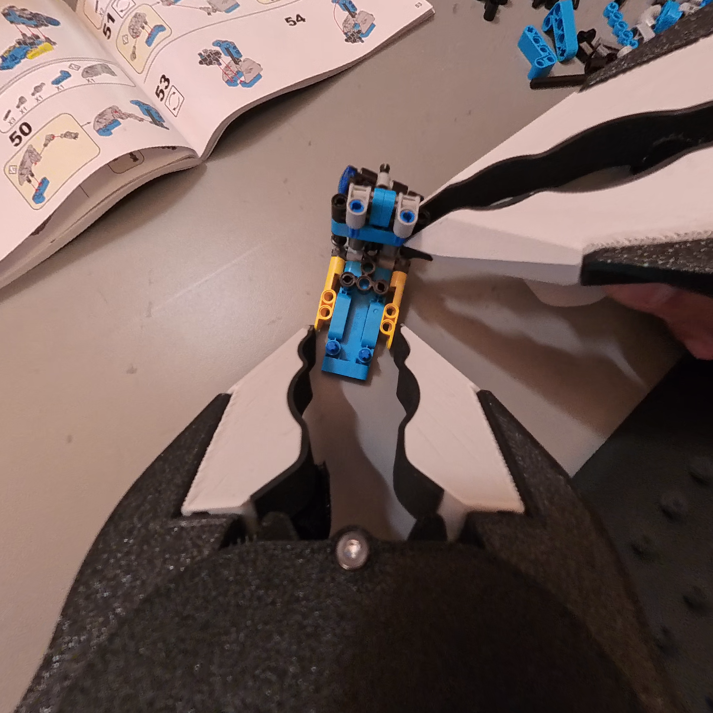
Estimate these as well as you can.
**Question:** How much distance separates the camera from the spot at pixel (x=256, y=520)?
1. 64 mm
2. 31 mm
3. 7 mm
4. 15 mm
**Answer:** 1.

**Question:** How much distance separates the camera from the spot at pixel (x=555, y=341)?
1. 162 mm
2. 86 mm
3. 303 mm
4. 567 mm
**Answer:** 1.

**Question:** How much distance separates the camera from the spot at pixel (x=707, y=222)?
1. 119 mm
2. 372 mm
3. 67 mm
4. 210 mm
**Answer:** 3.

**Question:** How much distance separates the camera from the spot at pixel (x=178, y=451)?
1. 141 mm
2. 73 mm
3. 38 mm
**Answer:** 2.

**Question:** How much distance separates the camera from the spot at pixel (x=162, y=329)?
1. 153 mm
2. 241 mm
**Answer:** 1.

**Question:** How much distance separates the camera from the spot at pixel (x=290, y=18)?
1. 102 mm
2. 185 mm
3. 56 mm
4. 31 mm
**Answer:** 2.

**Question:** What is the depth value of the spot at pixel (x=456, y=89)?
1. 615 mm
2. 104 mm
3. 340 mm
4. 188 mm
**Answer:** 4.

